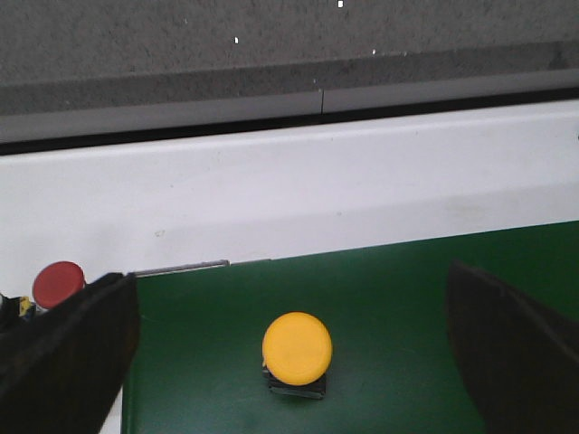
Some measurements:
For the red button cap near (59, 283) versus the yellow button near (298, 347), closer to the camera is the yellow button.
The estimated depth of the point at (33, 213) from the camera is 45.0 cm.
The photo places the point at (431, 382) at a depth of 29.7 cm.
